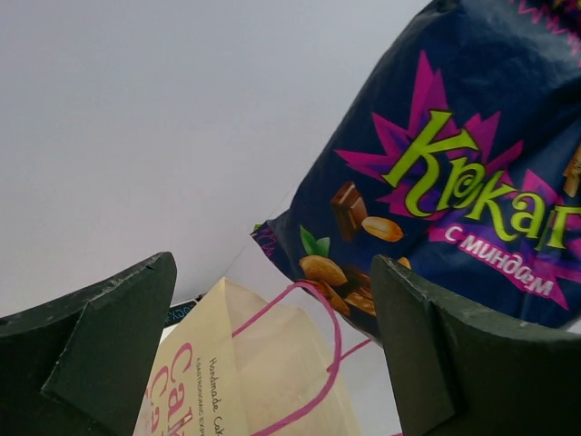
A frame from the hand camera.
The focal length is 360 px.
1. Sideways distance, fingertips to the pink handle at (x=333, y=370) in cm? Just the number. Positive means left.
-5.0
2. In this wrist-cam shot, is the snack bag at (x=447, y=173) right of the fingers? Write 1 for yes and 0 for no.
1
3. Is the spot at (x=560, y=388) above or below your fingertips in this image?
below
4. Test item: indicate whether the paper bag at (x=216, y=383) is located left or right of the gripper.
left
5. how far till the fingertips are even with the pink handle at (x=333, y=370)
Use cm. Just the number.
1.8
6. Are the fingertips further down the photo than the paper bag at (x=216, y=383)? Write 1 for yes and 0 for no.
0
